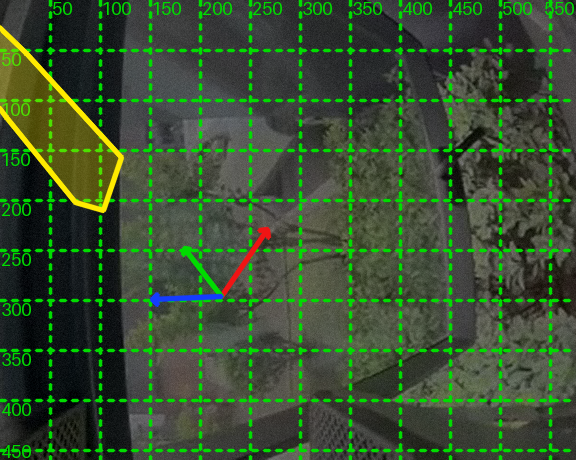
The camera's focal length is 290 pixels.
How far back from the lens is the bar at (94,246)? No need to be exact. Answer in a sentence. In camera coordinates, the bar at (94,246) has a depth of 78 mm.
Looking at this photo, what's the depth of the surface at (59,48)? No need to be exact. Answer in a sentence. Along the camera's viewing axis, the surface at (59,48) is 81 mm out.
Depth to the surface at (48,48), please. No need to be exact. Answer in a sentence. Relative to the camera, the surface at (48,48) sits at a depth of 79 mm.
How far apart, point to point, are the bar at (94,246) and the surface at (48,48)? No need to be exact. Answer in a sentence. Taking depth into account, the bar at (94,246) and the surface at (48,48) are 86 mm apart.
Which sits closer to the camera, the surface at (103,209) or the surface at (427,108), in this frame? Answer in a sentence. In the comparison between the surface at (103,209) and the surface at (427,108), the closer to the camera is the surface at (103,209).
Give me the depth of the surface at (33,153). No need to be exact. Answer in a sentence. The surface at (33,153) appears at a camera distance of 73 mm.
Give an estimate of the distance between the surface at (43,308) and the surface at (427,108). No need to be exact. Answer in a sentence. The distance of the surface at (43,308) from the surface at (427,108) is about 737 mm.
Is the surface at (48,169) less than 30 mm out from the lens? No
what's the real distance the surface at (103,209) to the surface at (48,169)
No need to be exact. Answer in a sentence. The actual distance between the surface at (103,209) and the surface at (48,169) is close to 25 mm.
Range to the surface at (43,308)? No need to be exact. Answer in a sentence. From the viewpoint of this photo, the surface at (43,308) is 66 mm away.
